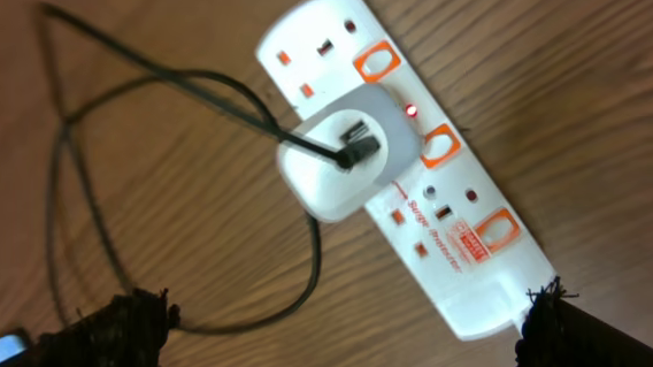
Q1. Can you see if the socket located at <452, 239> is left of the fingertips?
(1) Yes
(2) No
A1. (2) No

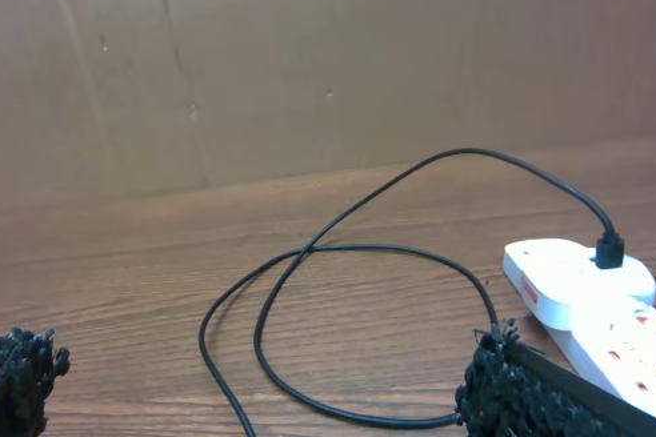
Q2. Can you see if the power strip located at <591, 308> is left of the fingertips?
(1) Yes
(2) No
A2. (2) No

